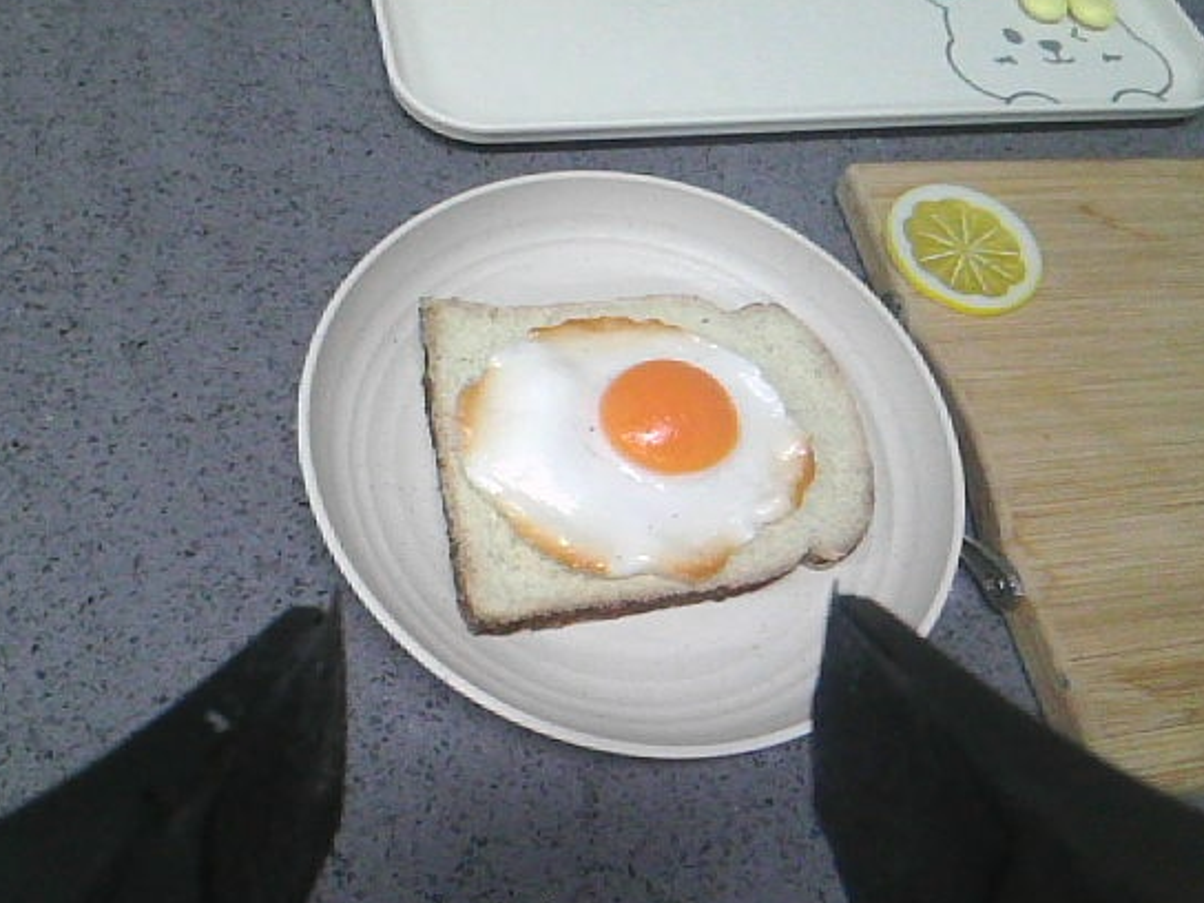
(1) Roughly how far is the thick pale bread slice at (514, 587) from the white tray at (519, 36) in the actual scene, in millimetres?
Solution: about 250 millimetres
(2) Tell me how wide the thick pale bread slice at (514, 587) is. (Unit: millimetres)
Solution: about 135 millimetres
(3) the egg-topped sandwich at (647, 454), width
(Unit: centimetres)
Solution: about 13.4 centimetres
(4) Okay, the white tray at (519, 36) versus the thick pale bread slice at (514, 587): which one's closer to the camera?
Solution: the thick pale bread slice
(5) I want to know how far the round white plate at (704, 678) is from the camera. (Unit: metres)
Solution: about 0.305 metres
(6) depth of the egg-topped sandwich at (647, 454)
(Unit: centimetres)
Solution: about 31.4 centimetres
